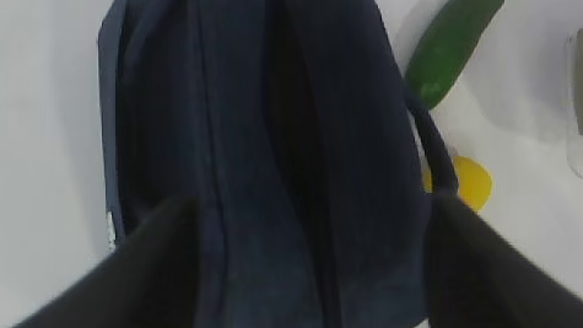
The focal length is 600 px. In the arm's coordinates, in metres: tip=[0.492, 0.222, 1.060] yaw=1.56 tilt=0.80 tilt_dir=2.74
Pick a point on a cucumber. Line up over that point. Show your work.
Cucumber: at (451, 38)
Spot straight below the gripper: (135, 279)
Error right in the image ~ 0.224 m
Error up in the image ~ 0.185 m
Image right, in the arm's axes = (cos(yaw), sin(yaw)) = (cos(1.56), sin(1.56)) = (0.011, 1.000)
Image up, in the arm's axes = (-sin(yaw), cos(yaw)) = (-1.000, 0.011)
Move = error right * image right + error up * image up = 0.224 * (0.011, 1.000) + 0.185 * (-1.000, 0.011) = (-0.183, 0.226) m
Goal = tip + move = (0.492, 0.222) + (-0.183, 0.226) = (0.309, 0.448) m
Distance to move = sqrt((-0.183)**2 + 0.226**2) = 0.291 m
Lined up before the move (within 0.02 m)? 0.291 >= 0.02, so no
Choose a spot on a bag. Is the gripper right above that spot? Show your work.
Bag: at (254, 97)
Spot straight below the gripper: (135, 279)
Error right in the image ~ 0.019 m
Error up in the image ~ 0.064 m
Image right, in the arm's axes = (cos(yaw), sin(yaw)) = (cos(1.56), sin(1.56)) = (0.011, 1.000)
Image up, in the arm's axes = (-sin(yaw), cos(yaw)) = (-1.000, 0.011)
Move = error right * image right + error up * image up = 0.019 * (0.011, 1.000) + 0.064 * (-1.000, 0.011) = (-0.064, 0.020) m
Goal = tip + move = (0.492, 0.222) + (-0.064, 0.020) = (0.428, 0.242) m
Distance to move = sqrt((-0.064)**2 + 0.020**2) = 0.067 m
Lined up (within 0.02 m)? 0.067 >= 0.02, so no
